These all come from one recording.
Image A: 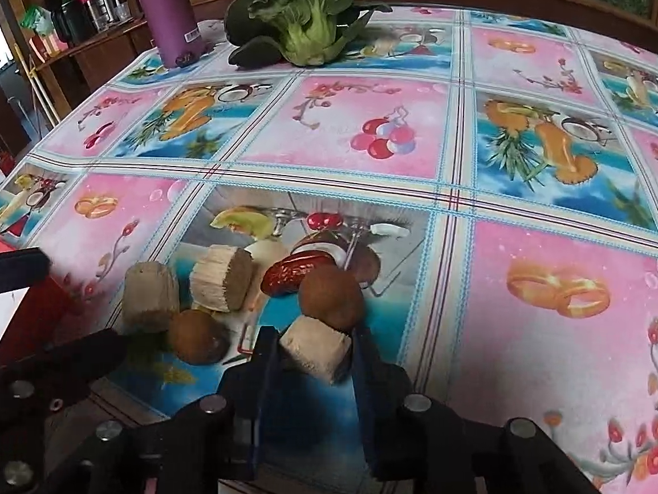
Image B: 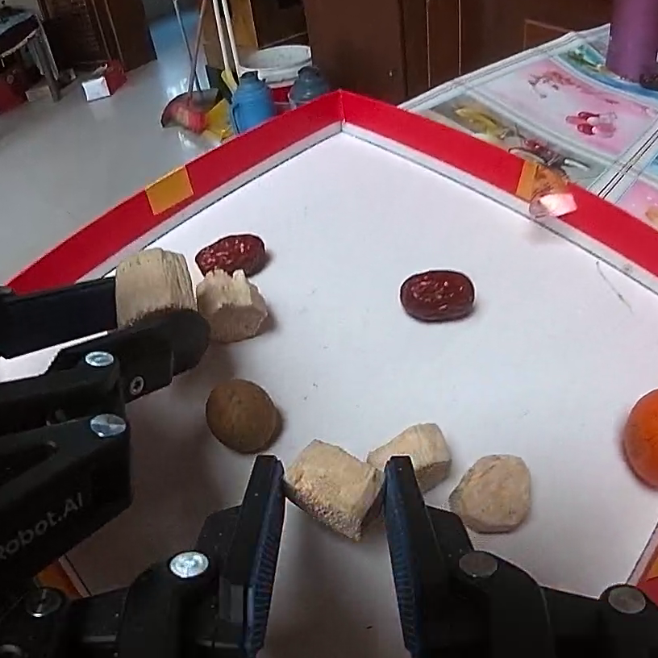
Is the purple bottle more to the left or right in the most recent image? right
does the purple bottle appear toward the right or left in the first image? left
